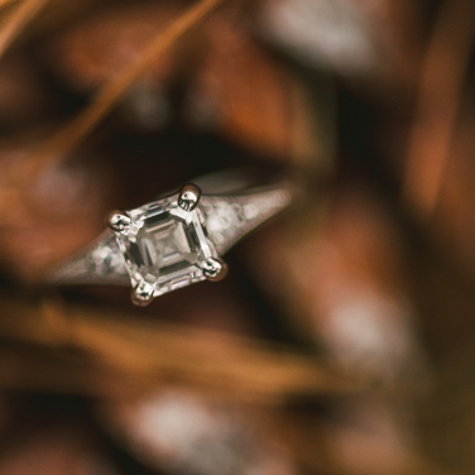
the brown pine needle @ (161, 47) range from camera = 6.0 cm
